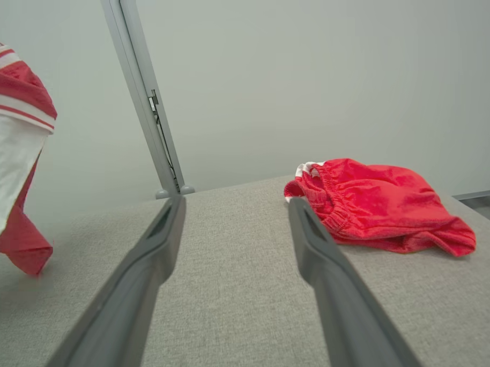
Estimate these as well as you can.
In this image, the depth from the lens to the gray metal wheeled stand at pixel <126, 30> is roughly 54 cm.
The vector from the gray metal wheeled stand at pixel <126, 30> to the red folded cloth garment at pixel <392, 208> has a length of 60 cm.
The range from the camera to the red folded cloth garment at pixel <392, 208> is 25 cm.
